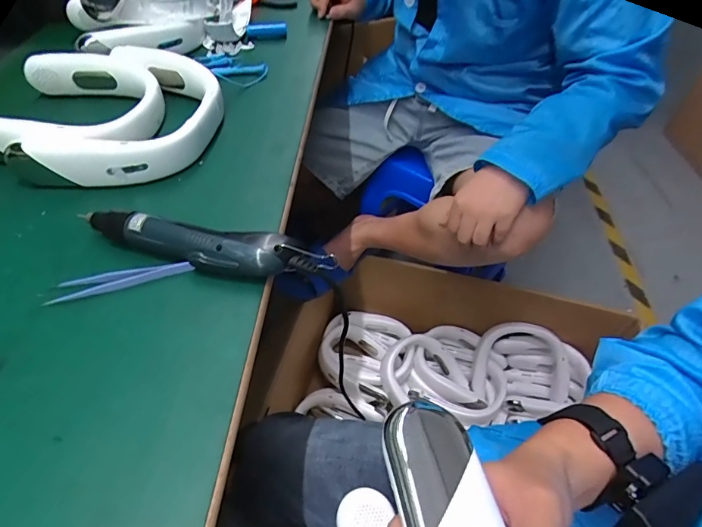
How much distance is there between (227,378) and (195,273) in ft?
0.38

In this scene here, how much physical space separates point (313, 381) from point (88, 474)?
33.49 inches

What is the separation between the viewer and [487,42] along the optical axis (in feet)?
2.48

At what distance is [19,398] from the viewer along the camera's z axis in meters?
0.32

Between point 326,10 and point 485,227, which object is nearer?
point 485,227

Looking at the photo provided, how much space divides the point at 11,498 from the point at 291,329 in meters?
0.79

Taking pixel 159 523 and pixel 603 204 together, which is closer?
pixel 159 523

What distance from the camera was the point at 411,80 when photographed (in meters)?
0.92

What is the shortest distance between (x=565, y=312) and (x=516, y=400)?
0.28m

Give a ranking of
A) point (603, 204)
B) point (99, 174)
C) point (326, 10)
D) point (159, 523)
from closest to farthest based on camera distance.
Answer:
point (159, 523)
point (99, 174)
point (326, 10)
point (603, 204)

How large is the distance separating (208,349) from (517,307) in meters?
0.94

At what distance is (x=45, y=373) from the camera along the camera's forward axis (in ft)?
1.09

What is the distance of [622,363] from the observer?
0.37 m

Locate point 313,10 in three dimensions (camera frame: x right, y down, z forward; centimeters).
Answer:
(-7.0, -46.7, 81.5)

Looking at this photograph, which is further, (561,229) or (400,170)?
(561,229)

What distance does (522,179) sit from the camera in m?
0.59

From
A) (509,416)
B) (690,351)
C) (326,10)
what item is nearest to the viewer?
(690,351)

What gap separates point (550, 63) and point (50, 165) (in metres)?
0.77

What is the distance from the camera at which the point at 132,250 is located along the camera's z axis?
0.41m

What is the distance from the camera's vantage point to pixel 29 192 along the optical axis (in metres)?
0.48

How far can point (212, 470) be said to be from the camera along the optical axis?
289 mm

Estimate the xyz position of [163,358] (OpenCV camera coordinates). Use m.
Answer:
(-0.155, 0.078, 0.347)

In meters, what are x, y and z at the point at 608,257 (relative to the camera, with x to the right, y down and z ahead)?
(0.974, -0.019, 1.722)
